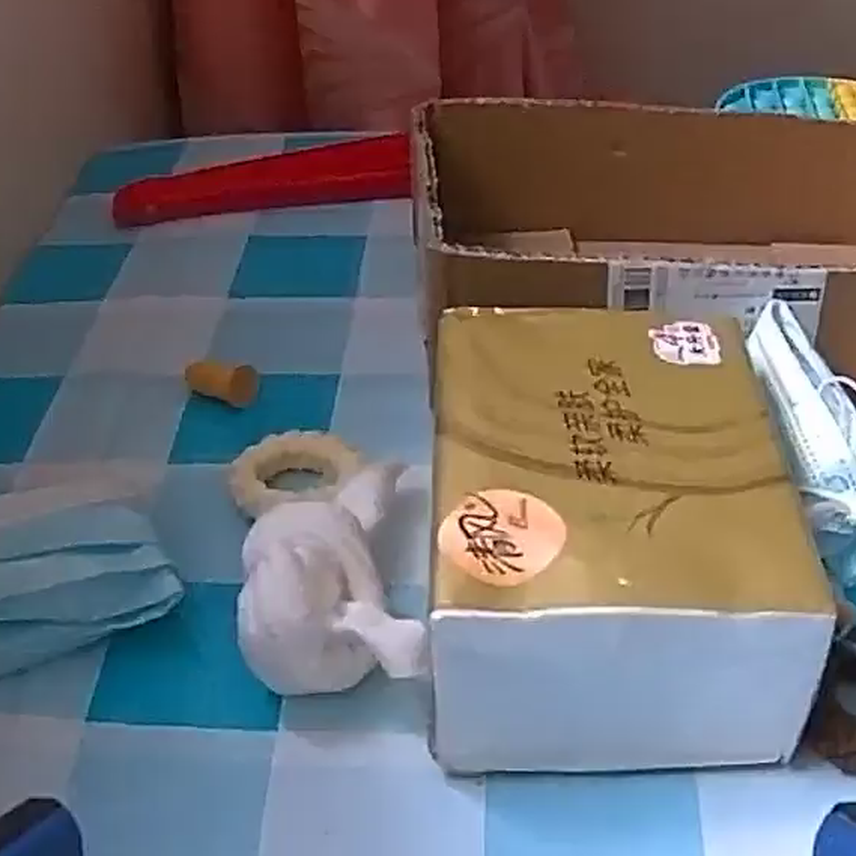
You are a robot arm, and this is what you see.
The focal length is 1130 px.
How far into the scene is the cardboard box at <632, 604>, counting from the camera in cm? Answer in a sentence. The estimated depth of the cardboard box at <632, 604> from the camera is 24.3 cm.
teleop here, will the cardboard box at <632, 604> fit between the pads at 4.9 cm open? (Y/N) N
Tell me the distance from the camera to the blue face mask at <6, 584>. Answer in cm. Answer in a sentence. The depth of the blue face mask at <6, 584> is 29.2 cm.
